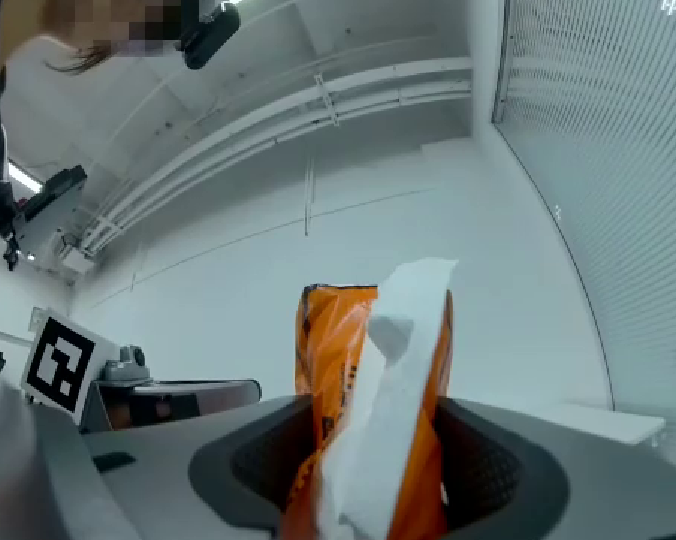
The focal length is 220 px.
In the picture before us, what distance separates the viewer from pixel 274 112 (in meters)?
1.640

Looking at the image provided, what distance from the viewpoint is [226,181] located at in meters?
2.419

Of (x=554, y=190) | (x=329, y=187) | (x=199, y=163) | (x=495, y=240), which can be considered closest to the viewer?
(x=554, y=190)

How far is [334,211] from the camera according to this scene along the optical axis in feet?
5.236

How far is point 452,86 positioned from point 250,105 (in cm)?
157.8

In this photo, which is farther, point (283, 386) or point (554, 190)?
point (283, 386)

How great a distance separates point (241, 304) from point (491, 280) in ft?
5.325

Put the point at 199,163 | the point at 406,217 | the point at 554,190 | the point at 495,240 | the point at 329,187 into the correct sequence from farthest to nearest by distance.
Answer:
the point at 199,163 → the point at 329,187 → the point at 406,217 → the point at 495,240 → the point at 554,190

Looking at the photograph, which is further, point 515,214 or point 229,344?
point 229,344

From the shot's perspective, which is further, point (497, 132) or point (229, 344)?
point (229, 344)

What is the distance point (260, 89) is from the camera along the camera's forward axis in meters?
1.501

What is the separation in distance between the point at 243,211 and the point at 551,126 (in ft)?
7.481

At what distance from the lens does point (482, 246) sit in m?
1.097

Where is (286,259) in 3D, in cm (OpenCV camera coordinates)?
(-36.3, -7.4, 158.8)

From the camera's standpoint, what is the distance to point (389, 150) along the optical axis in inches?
65.22

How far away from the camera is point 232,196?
7.298ft

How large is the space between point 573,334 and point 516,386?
1.327ft

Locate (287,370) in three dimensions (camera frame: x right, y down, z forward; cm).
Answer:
(-30.7, 58.5, 126.0)

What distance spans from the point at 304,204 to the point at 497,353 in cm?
162.3

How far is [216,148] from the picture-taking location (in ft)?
6.215

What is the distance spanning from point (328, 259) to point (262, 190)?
1105 mm

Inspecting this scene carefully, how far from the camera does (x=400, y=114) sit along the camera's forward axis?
5.966 ft

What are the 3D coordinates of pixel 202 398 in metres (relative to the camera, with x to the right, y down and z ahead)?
(-0.109, 0.098, 0.152)
